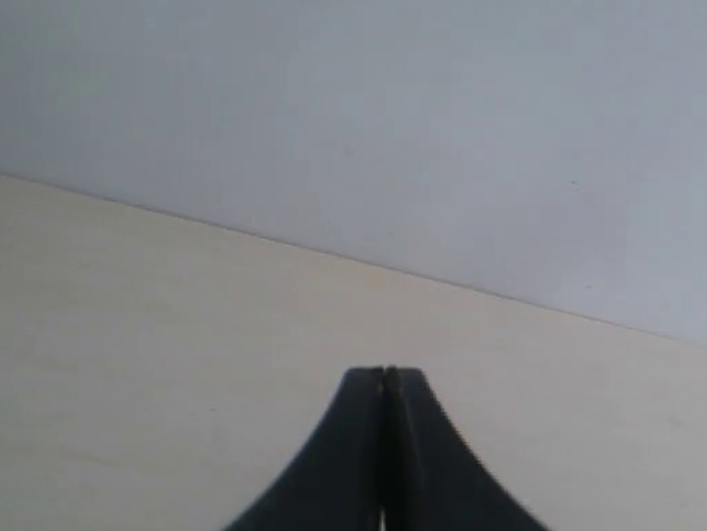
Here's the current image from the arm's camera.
Question: how far between the spot at pixel (67,374) and the spot at pixel (620,218)
[A] 54.1 cm
[B] 115.8 cm
Answer: A

Question: Range to the spot at pixel (633,459)?
[A] 63.5 cm
[B] 222.7 cm
[C] 417.1 cm
[D] 118.9 cm
Answer: A

Question: how much deeper in the frame is the spot at pixel (620,218) than the spot at pixel (211,360)
[A] 3.3 cm
[B] 14.4 cm
[C] 1.6 cm
[D] 6.9 cm
Answer: B

